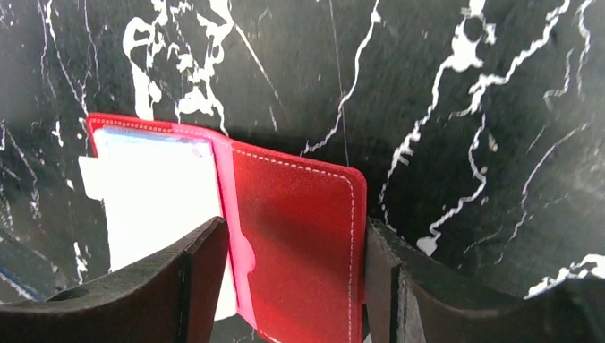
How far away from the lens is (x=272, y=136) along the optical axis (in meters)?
0.158

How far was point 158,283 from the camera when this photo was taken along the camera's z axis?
8.3 cm

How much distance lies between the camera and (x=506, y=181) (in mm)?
121

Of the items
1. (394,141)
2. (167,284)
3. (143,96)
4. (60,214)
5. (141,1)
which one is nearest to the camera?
(167,284)

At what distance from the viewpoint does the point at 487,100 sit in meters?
0.115

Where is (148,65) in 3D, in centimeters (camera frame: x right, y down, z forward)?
(-6.9, -4.7, 17.5)

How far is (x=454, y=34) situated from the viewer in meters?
0.112

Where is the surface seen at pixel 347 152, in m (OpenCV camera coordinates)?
(0.017, -0.007, 0.145)

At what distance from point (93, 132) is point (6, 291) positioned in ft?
0.965

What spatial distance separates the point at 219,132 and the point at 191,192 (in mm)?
29

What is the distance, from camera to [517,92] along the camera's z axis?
0.110 meters

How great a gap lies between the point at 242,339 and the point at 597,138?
20.0 centimetres

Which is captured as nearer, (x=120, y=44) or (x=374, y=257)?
(x=374, y=257)

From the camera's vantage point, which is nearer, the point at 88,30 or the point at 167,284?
the point at 167,284

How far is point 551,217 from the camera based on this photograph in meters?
0.119

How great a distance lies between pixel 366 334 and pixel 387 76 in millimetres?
115

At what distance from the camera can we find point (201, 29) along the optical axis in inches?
6.04

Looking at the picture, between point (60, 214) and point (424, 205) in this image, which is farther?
point (60, 214)

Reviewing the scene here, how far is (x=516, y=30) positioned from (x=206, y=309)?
0.118 meters

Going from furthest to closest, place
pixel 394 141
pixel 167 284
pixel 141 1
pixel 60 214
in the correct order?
pixel 60 214, pixel 141 1, pixel 394 141, pixel 167 284

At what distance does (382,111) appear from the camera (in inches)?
5.20

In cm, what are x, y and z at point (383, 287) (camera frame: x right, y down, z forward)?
(2.0, 2.9, 9.6)

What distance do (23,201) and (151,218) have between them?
0.170 m
